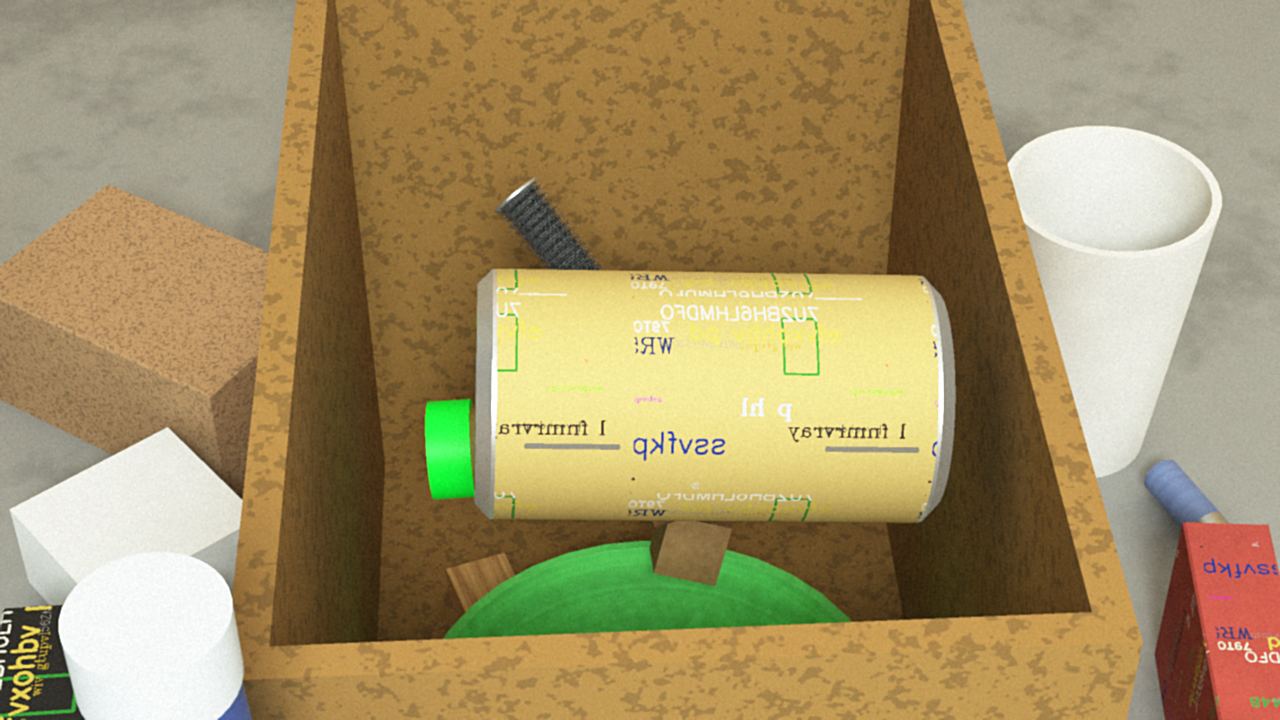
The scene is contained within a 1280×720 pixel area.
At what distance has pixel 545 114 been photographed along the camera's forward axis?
762 mm

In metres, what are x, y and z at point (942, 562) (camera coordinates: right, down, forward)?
(0.093, 0.062, 0.717)

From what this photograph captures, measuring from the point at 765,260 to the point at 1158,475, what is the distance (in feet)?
0.55

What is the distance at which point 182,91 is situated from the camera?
1.05m

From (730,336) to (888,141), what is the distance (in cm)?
20.7

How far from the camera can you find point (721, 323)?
592 mm

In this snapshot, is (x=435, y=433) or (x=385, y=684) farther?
(x=435, y=433)

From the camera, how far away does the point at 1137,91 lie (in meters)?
1.04

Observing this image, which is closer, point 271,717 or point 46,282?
point 271,717

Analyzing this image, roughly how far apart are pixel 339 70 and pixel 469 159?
59 mm

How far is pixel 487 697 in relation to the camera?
510 mm

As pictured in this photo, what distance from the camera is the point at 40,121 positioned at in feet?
3.38

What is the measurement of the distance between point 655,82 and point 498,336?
0.20 m

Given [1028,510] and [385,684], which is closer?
[385,684]

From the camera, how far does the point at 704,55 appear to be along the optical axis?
75.0cm

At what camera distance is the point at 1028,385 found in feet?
1.89

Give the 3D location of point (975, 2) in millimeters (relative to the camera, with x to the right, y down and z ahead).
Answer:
(159, -169, 1100)
